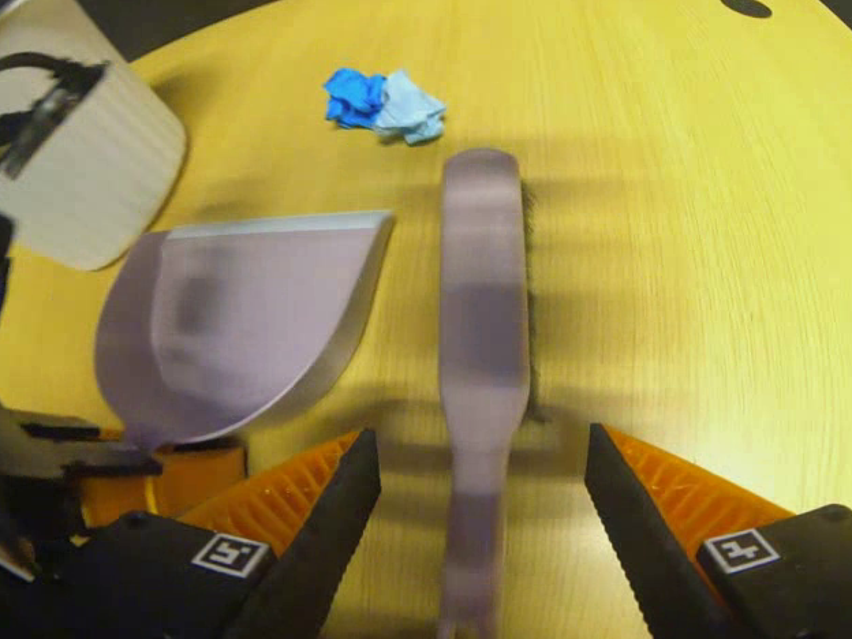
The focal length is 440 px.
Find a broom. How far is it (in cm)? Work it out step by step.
Location: (481, 324)
Edges: (446, 418), (524, 419)
Span in pixels = √((524 − 446)² + (419 − 418)²) = 78 px
Real span ≈ 2.7 cm
Distance = focal length × real span ÷ span in pixels = 440 × 2.7 ÷ 78 = 15.2 cm
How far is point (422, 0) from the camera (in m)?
0.34
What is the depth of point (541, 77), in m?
0.27
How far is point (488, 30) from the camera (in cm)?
30.1
